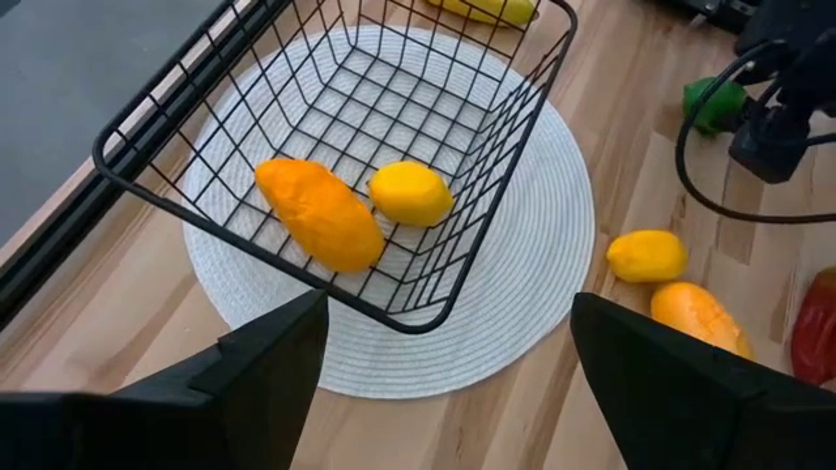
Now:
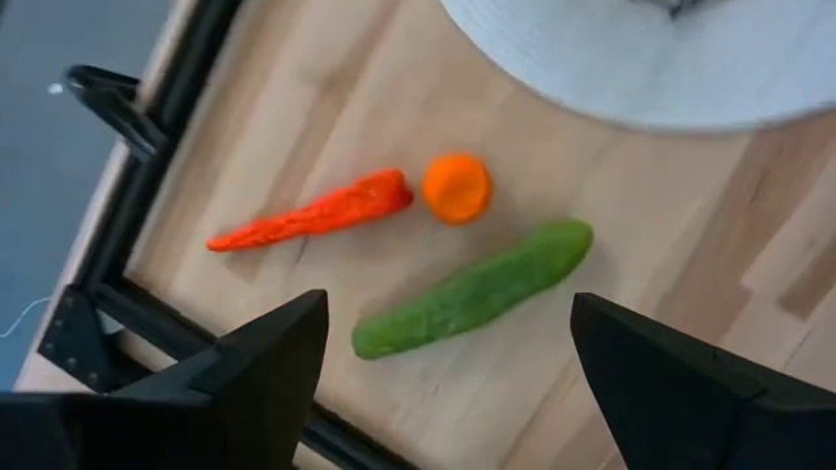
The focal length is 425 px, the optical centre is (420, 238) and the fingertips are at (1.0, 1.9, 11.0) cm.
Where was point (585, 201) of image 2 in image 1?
[331, 464]
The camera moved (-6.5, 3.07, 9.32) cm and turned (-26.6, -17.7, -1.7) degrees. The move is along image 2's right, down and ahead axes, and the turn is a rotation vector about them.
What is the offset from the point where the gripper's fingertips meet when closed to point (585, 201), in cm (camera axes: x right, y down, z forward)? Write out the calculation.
In image 1: (331, 464)
Lens distortion: small
With the camera's turn undone = (331, 464) rotated by (26.6, 17.7, 1.7) degrees = (465, 245)
Parallax in x = 465 − 585 = -120 px
Pixels from centre = 465 − 420 = 45 px
Depth = (focal length × move right − pixels from centre × move ahead) / parallax = (425 × (-6.5) − 45 × 9.32) / (-120) = (-2762.5 − 419.4) / (-120) = -3181.9 / (-120) = 26.5 cm
Right of the camera = (x − centre x) × depth / focal length = (585 − 420) × 26.5 / 425 = 10.3 cm
Down from the camera = (y − centre y) × depth / focal length = (201 − 238) × 26.5 / 425 = -2.3 cm
Offset = (right, down, depth) − fingertips = (10.3, -2.3, 26.5) − (1.0, 1.9, 11.0) = (9.3, -4.2, 15.5) cm
Between the fingers? no
